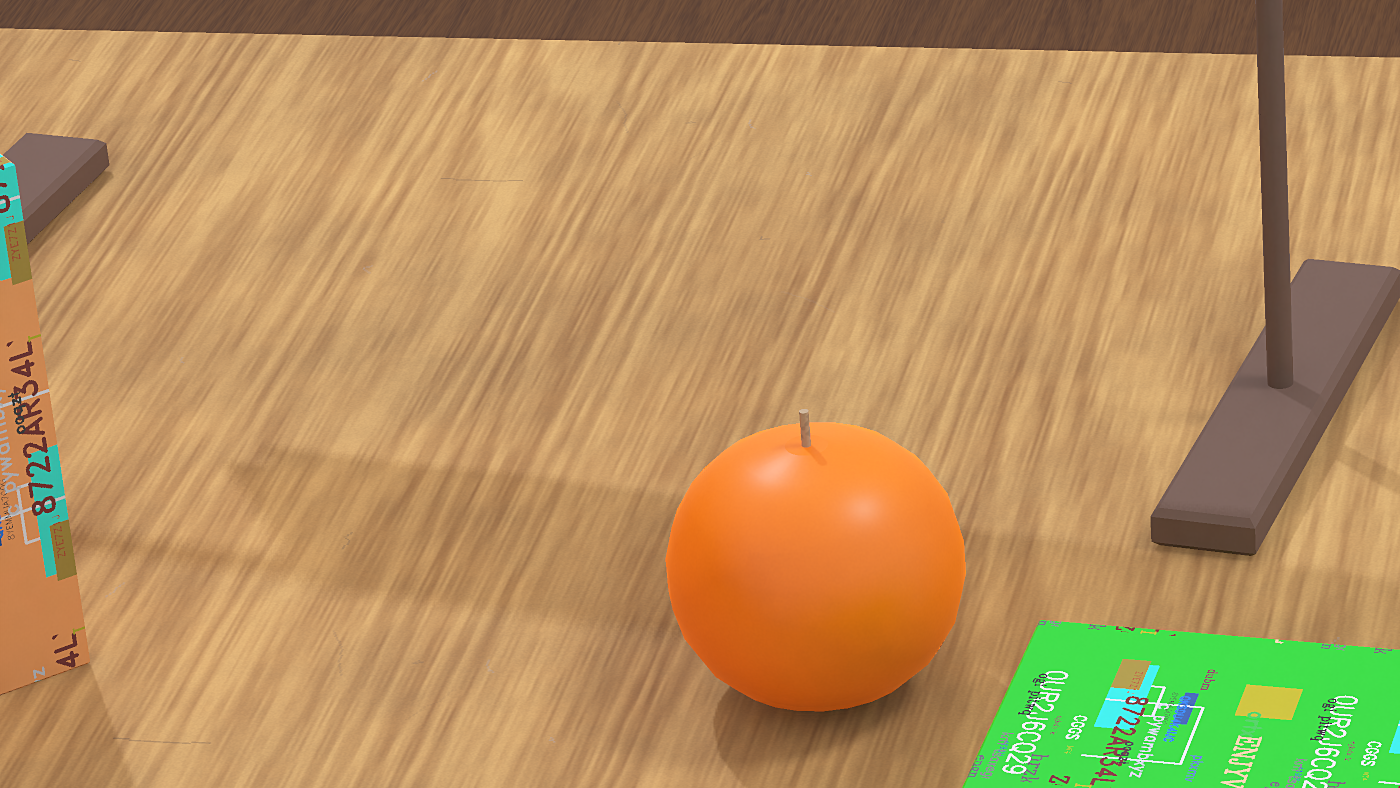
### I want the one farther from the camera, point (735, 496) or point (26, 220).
Point (26, 220)

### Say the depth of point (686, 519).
142cm

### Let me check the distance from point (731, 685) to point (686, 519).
5cm

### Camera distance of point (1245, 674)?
134cm

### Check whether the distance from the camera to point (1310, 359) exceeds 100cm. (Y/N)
Y

